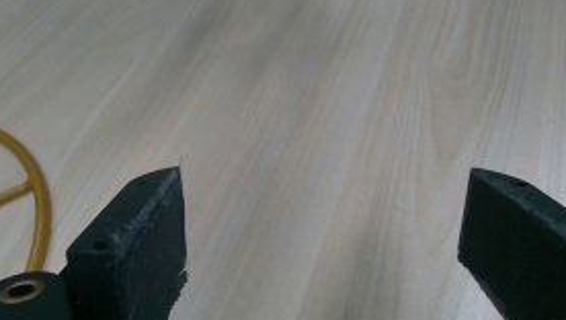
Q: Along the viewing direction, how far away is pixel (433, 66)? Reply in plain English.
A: Pixel (433, 66) sits about 22 cm away.
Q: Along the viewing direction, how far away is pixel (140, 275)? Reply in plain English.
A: Pixel (140, 275) sits about 8 cm away.
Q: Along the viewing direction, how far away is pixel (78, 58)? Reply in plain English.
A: Pixel (78, 58) sits about 23 cm away.
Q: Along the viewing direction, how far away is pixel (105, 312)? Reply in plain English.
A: Pixel (105, 312) sits about 7 cm away.
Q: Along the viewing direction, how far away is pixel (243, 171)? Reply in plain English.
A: Pixel (243, 171) sits about 19 cm away.
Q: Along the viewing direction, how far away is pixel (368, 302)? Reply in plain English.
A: Pixel (368, 302) sits about 15 cm away.
